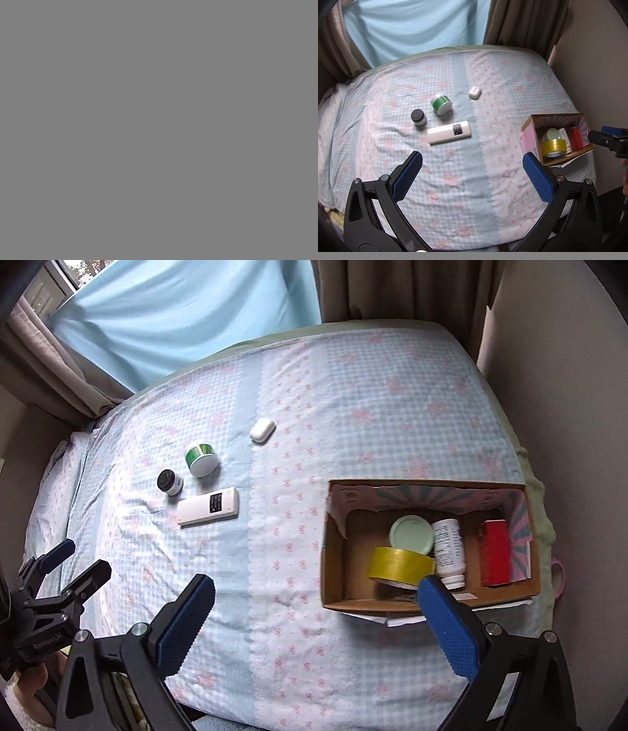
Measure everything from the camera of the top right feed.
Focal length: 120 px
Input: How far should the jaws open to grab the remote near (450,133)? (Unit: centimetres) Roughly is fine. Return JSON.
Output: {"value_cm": 6}
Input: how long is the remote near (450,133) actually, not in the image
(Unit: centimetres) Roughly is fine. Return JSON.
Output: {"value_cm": 16}
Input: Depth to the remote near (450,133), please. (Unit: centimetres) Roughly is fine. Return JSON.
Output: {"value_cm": 41}
